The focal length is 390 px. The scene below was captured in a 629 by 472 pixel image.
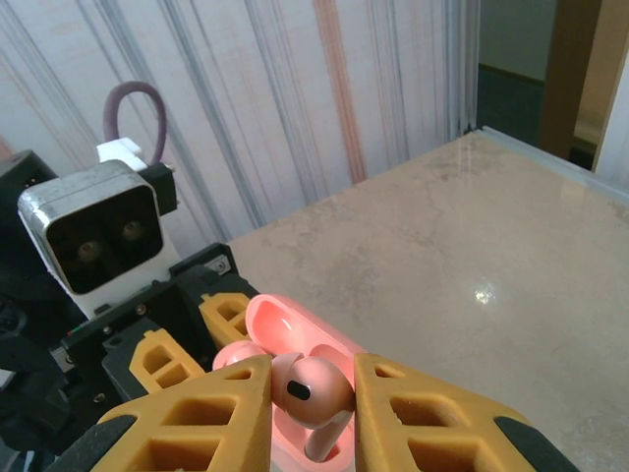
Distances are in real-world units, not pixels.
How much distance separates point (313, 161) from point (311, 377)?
0.684 meters

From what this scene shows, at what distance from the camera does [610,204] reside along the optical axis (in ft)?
1.776

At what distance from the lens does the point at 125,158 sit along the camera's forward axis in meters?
0.175

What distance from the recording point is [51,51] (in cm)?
51.2

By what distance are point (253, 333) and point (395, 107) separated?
0.693m

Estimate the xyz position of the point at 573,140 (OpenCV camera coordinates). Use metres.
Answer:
(0.465, -0.166, 0.683)

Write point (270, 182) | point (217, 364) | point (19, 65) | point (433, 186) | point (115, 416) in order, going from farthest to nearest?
point (270, 182) > point (433, 186) > point (19, 65) > point (217, 364) > point (115, 416)

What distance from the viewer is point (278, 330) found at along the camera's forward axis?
0.145 m

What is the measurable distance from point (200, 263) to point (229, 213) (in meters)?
0.536

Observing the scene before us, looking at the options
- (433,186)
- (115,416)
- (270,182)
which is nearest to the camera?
(115,416)

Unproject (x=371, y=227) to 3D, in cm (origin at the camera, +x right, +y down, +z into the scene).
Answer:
(9.7, -1.0, 62.6)

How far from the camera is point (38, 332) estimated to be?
0.254 m

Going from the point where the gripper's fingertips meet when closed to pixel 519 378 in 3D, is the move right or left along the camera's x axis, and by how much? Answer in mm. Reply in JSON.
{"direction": "right", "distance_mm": 212}

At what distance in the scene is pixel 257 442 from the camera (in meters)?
0.068

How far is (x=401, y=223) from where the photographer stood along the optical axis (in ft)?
2.018

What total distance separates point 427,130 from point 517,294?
1.464ft

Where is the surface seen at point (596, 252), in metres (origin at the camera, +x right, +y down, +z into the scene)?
(0.360, 0.024, 0.486)

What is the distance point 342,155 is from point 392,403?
0.720m

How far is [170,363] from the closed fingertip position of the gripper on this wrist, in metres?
0.081

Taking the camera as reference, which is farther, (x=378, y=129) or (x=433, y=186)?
(x=378, y=129)

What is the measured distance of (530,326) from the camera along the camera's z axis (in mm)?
433

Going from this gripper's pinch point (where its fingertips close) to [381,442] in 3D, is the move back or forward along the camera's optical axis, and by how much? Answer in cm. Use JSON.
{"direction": "back", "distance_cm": 3.6}

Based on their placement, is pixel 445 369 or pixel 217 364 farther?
pixel 445 369

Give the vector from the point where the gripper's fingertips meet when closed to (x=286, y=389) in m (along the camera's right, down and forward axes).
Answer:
(-0.006, 0.001, -0.008)

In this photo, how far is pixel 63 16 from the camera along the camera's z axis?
497 mm

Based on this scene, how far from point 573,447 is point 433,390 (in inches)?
14.69

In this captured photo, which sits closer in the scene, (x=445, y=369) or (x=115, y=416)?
(x=115, y=416)
